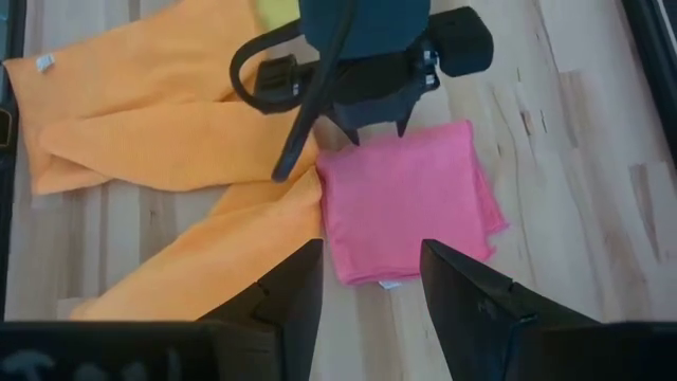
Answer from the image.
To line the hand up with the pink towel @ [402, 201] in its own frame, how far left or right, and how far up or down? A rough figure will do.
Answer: 55mm right, 81mm down
